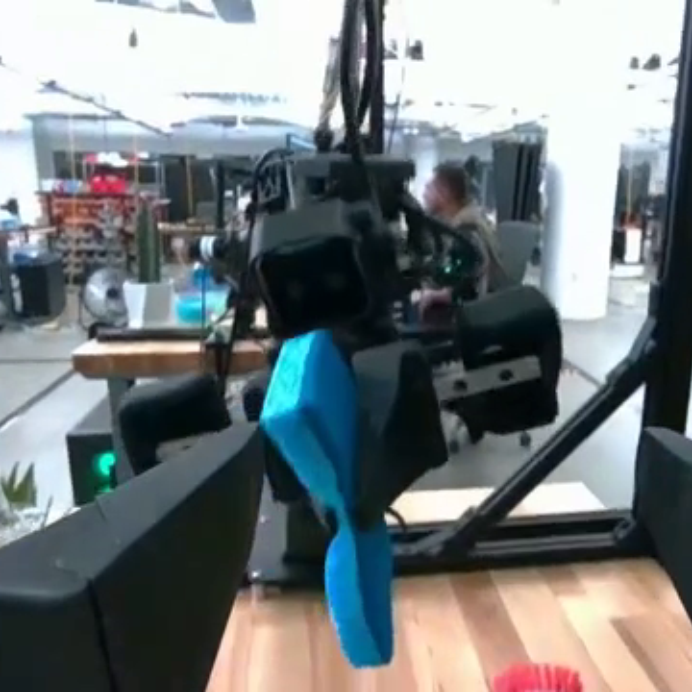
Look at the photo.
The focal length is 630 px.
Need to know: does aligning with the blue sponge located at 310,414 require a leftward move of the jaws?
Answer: yes
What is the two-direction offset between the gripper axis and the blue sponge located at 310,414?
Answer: left: 0.040 m, down: 0.029 m
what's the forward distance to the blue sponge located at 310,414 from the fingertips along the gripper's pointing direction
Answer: approximately 0.079 m
